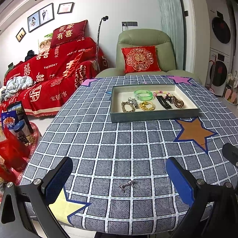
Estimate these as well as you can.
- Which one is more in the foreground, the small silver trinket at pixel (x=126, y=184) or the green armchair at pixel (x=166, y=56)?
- The small silver trinket
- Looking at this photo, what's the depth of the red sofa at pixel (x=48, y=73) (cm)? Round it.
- 156 centimeters
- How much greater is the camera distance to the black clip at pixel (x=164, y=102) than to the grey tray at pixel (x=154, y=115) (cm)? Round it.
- 7 centimeters
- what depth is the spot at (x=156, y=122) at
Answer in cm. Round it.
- 32 centimeters
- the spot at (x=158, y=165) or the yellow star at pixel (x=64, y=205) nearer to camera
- The yellow star at pixel (x=64, y=205)
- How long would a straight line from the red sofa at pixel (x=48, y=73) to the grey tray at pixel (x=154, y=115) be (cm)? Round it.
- 197 centimeters
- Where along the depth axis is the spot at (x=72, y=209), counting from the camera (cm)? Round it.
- 14 centimeters
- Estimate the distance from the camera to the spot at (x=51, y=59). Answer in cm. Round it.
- 149 centimeters
